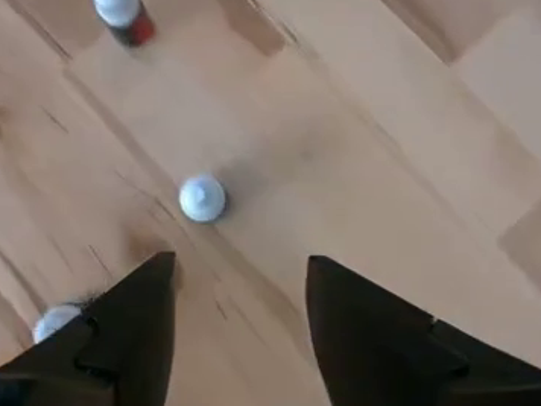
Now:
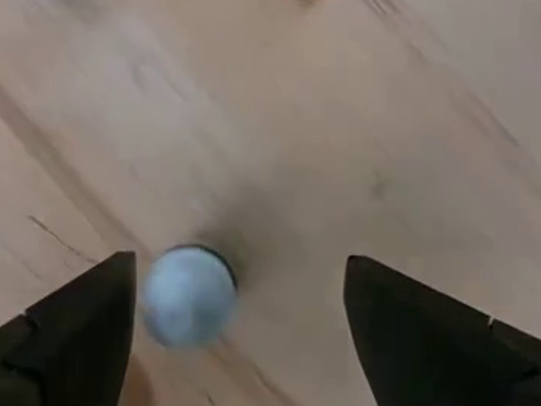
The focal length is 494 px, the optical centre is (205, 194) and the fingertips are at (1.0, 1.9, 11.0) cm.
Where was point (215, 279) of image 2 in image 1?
[216, 191]
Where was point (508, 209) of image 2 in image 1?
[382, 169]
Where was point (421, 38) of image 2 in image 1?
[331, 75]
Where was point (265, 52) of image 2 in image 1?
[245, 82]
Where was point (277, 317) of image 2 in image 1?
[252, 224]
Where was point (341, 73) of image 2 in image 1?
[287, 94]
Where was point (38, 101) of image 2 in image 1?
[122, 109]
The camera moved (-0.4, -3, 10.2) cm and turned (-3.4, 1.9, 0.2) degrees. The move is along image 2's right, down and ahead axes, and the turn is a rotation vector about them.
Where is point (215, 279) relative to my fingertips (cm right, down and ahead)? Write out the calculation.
Same point in image 1: (216, 191)
Lens distortion: small
Without the rotation = (216, 191) rotated by (3.4, -1.9, -0.2) degrees = (200, 162)
Shift in y = 162 - 279 = -117 px
Pixels from centre = 162 - 194 = -32 px
Depth = (focal length * move down - pixels from centre * move ahead) / shift = (494 * (-3) - (-32) * 10.2) / (-117) = (-1482 - (-326.4)) / (-117) = -1155.6 / (-117) = 9.9 cm
Right of the camera = (x - centre x) * depth / focal length = (215 - 205) * 9.9 / 494 = 0.2 cm
Down from the camera = (y - centre y) * depth / focal length = (279 - 194) * 9.9 / 494 = 1.7 cm
From the fingertips = (right, down, depth) - fingertips = (0.2, 1.7, 9.9) - (1.0, 1.9, 11.0) = (-0.8, -0.2, -1.1) cm
Between the fingers? yes
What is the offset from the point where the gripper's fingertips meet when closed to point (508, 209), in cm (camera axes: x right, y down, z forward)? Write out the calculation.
Same point in image 1: (382, 169)
Lens distortion: small
Without the rotation = (382, 169) rotated by (3.4, -1.9, -0.2) degrees = (364, 139)
Shift in x = 364 - 508 = -144 px
Pixels from centre = 364 - 205 = 159 px
Depth = (focal length * move right - pixels from centre * move ahead) / shift = (494 * (-0.4) - 159 * 10.2) / (-144) = (-197.6 - 1621.8) / (-144) = -1819.4 / (-144) = 12.6 cm
Right of the camera = (x - centre x) * depth / focal length = (508 - 205) * 12.6 / 494 = 7.7 cm
Down from the camera = (y - centre y) * depth / focal length = (209 - 194) * 12.6 / 494 = 0.4 cm
From the fingertips = (right, down, depth) - fingertips = (7.7, 0.4, 12.6) - (1.0, 1.9, 11.0) = (6.7, -1.5, 1.6) cm
Between the fingers? no
